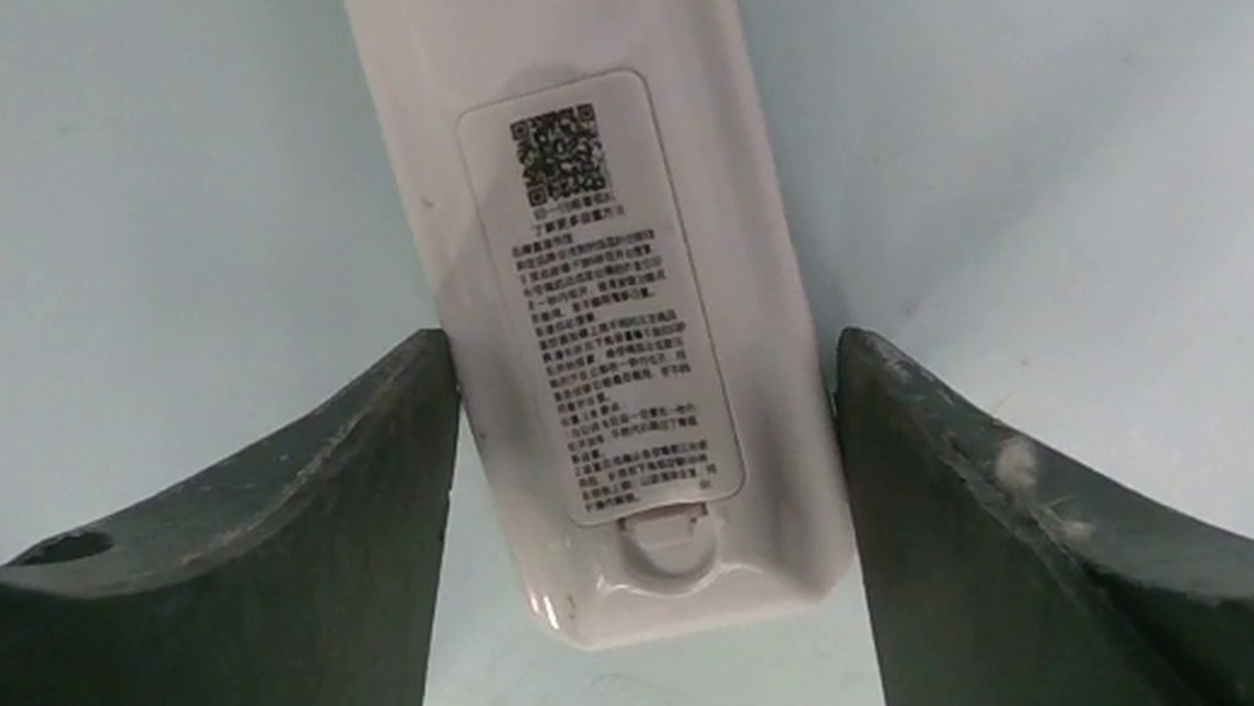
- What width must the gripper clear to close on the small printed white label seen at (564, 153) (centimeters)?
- Somewhere near 2.3 cm.
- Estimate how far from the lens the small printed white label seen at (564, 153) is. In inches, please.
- I'd say 5.1 in.
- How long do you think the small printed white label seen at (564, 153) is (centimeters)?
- Maybe 5.5 cm.
